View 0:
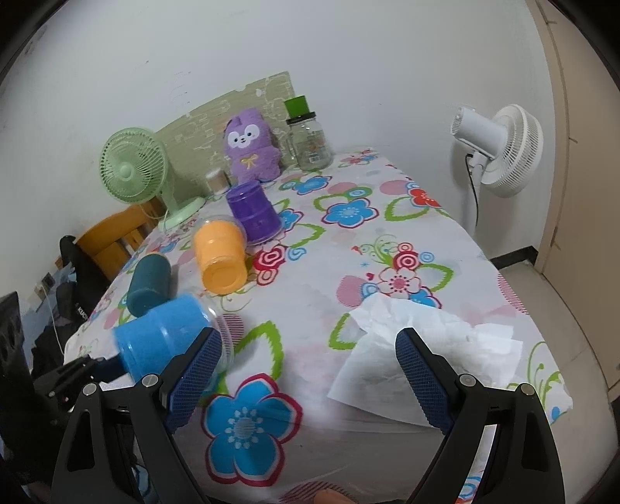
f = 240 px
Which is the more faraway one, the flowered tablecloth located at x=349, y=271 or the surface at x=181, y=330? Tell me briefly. the flowered tablecloth located at x=349, y=271
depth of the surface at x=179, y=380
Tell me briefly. Estimated at 6.9 centimeters.
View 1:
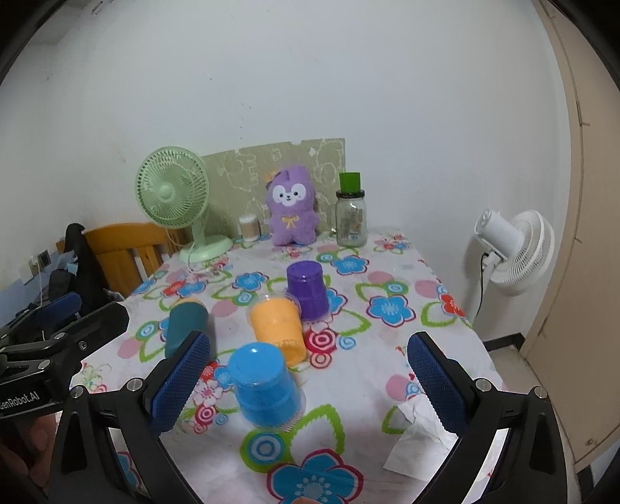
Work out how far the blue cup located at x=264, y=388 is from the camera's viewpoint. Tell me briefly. About 18.1 centimeters.
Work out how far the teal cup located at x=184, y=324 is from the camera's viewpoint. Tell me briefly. About 29.2 centimeters.
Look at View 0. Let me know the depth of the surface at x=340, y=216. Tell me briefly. 33.2 centimeters.
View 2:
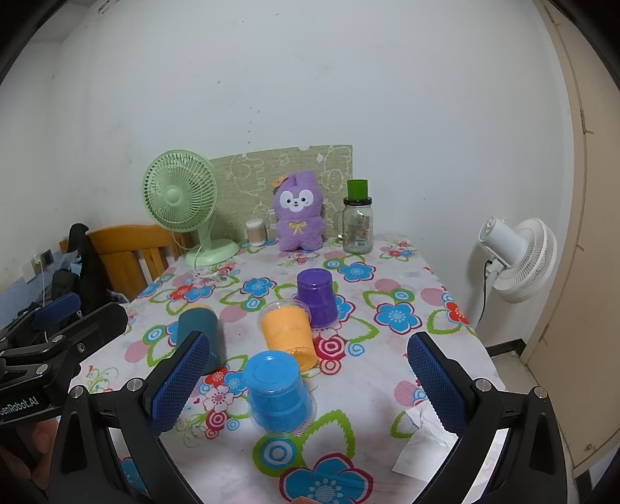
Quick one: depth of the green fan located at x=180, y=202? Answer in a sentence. The depth is 50.7 centimeters.
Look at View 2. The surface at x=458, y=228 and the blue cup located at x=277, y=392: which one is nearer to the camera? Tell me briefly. The blue cup located at x=277, y=392, it seems.
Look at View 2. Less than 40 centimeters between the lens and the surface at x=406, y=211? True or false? False
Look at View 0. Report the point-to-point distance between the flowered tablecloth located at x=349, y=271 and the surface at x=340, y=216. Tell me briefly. Looks like 12.1 centimeters.
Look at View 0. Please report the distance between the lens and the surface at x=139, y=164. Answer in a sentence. The camera is 44.7 centimeters from the surface at x=139, y=164.
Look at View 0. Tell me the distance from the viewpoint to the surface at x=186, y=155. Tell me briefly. 63.1 centimeters.
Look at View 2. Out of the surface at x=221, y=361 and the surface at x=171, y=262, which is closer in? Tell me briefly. Looks like the surface at x=221, y=361.
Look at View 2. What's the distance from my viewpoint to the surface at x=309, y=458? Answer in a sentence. Its depth is about 18.1 centimeters.
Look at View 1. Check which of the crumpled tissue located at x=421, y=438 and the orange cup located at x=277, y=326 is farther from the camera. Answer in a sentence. The orange cup is further.
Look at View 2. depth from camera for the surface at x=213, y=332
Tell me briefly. About 31.4 centimeters from the camera.
